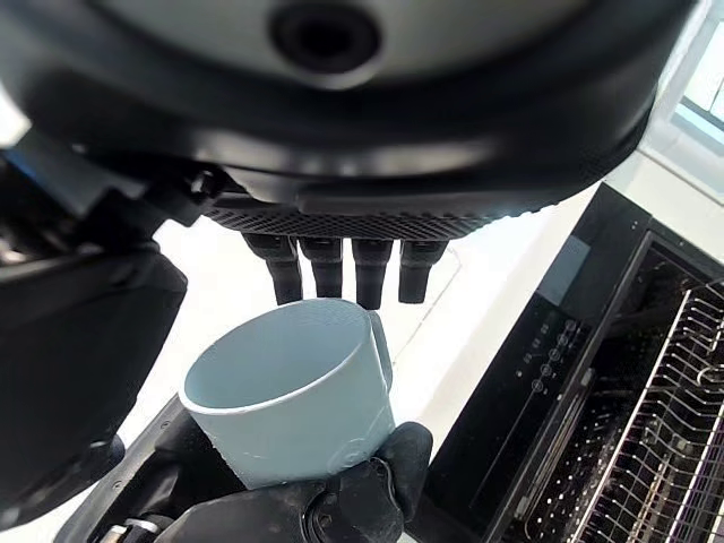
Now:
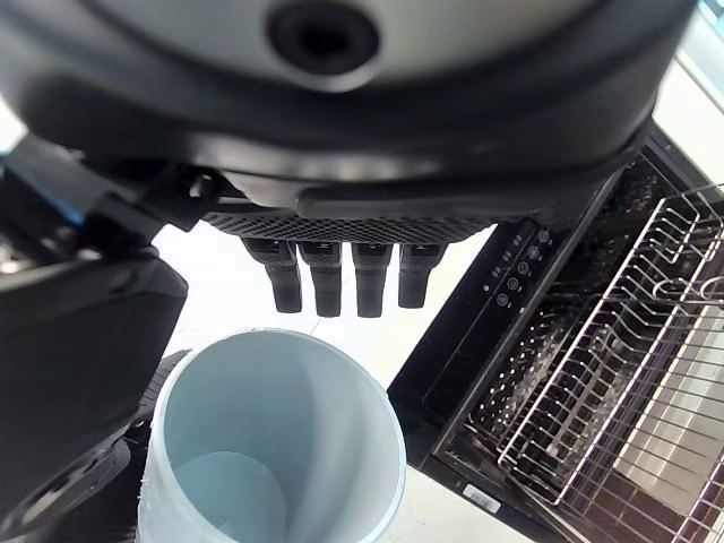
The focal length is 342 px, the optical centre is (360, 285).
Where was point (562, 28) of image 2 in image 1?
on the gripper
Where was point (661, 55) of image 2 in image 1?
on the gripper
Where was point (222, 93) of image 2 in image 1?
on the gripper
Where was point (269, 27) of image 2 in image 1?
on the gripper
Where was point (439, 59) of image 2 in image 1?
on the gripper
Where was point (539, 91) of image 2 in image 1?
on the gripper
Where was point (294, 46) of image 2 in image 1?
on the gripper
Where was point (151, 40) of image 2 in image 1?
on the gripper
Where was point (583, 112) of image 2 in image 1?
on the gripper
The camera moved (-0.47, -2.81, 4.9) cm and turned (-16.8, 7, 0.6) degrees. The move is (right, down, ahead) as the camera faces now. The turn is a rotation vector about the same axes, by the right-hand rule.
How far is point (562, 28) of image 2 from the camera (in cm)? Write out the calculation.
Same point in image 1: it moves with the camera, so can't triangulate
Depth by eye ≈ 3.8 cm
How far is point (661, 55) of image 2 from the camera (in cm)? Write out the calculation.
Same point in image 1: it moves with the camera, so can't triangulate
Depth by eye ≈ 4.2 cm
